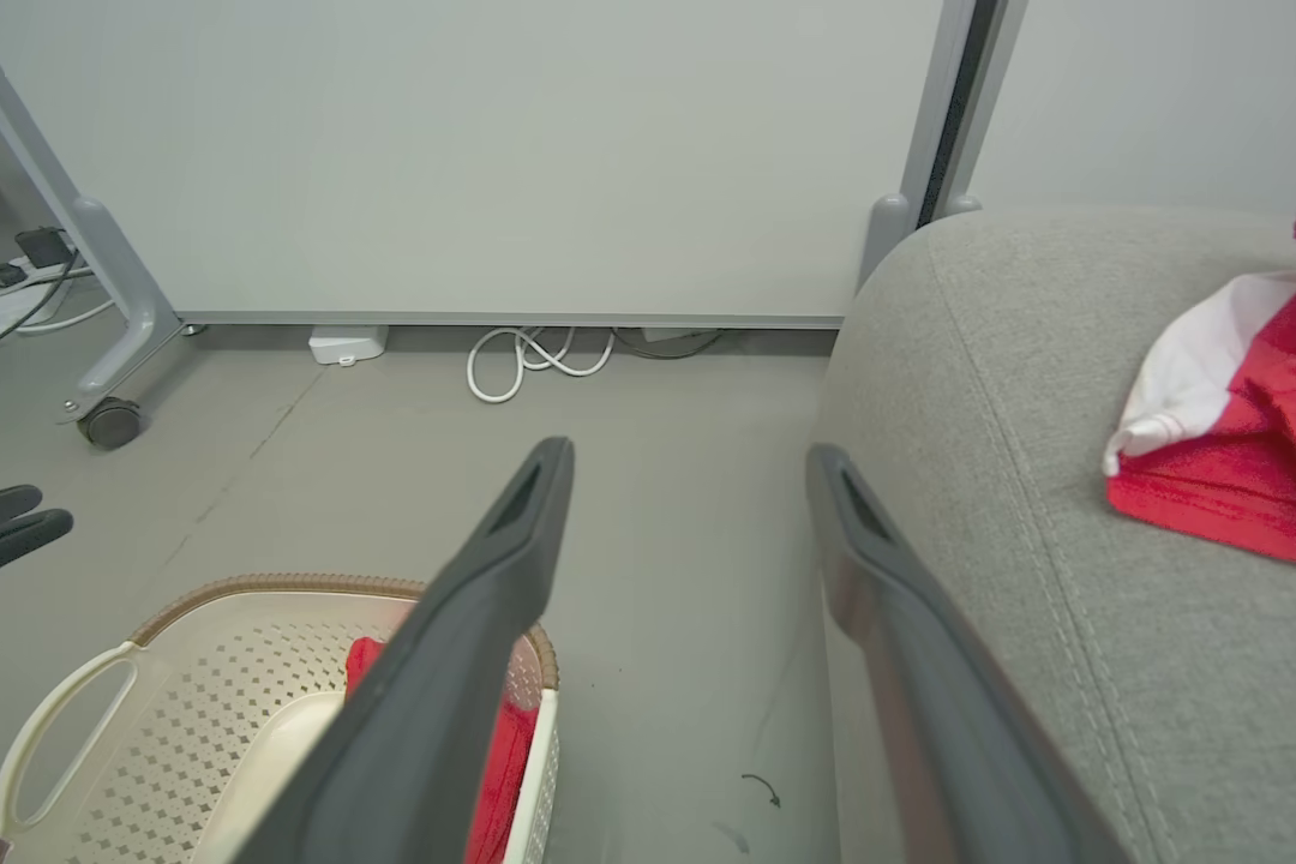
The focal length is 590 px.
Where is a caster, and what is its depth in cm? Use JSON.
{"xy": [109, 420], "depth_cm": 68.0}
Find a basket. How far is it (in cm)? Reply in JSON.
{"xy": [168, 672], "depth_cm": 37.9}
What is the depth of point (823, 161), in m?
0.614
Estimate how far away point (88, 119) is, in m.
0.597
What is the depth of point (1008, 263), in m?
0.320
